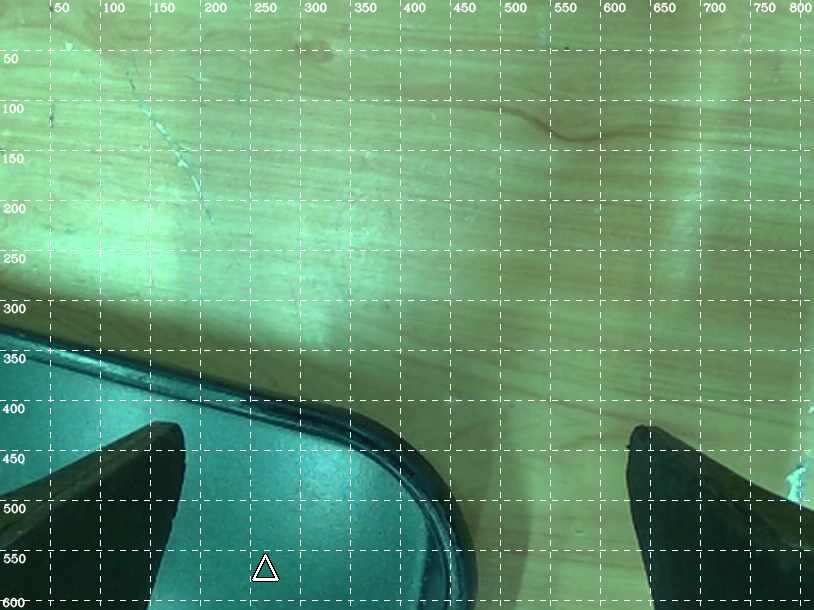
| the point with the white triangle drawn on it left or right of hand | Left. |
